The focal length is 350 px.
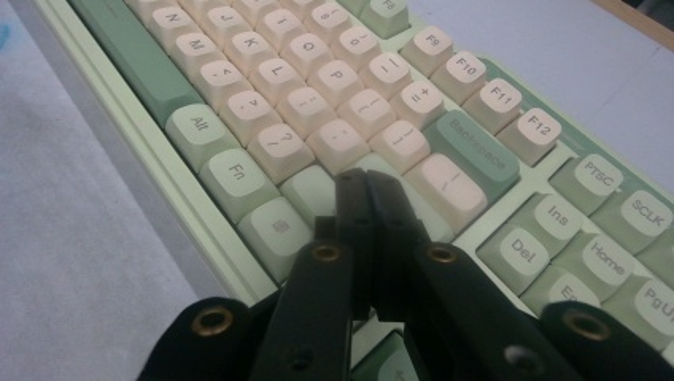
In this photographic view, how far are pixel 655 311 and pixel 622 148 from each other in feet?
0.424

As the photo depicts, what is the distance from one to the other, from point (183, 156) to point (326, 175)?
2.02 inches

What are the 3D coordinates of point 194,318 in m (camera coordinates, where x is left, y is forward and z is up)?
(0.024, 0.059, -0.022)

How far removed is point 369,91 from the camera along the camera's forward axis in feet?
0.443

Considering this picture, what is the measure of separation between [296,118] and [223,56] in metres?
0.042

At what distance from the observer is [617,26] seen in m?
0.269

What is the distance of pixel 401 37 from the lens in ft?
0.524

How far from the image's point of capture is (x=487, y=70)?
0.501ft

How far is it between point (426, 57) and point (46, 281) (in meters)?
0.161

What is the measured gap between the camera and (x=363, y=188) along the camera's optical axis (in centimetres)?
9.1

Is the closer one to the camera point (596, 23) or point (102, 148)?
point (102, 148)

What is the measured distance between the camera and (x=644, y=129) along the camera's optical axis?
0.683ft

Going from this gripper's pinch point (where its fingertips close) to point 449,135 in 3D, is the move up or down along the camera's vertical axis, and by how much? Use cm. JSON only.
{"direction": "up", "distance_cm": 2.7}

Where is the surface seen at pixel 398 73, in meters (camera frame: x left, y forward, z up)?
(-0.025, 0.139, 0.047)

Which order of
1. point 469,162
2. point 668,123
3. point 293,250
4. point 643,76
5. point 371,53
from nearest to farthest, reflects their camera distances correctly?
point 293,250, point 469,162, point 371,53, point 668,123, point 643,76

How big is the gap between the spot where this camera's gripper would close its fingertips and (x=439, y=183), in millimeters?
29

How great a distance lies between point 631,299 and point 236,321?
0.118 meters

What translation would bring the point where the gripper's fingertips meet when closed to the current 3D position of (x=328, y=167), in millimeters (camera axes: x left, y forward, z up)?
(12, 8, 15)

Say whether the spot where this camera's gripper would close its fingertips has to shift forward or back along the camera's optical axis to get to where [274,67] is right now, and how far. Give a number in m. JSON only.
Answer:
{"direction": "forward", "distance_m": 0.022}

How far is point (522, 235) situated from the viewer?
11.2 centimetres

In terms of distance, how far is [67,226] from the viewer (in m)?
0.120

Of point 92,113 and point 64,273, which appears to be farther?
point 92,113

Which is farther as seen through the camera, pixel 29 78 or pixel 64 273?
pixel 29 78

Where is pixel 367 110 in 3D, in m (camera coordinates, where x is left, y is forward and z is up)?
(-0.012, 0.131, 0.030)

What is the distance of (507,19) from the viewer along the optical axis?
245 mm

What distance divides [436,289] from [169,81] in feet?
0.381

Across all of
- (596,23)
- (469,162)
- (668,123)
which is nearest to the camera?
(469,162)
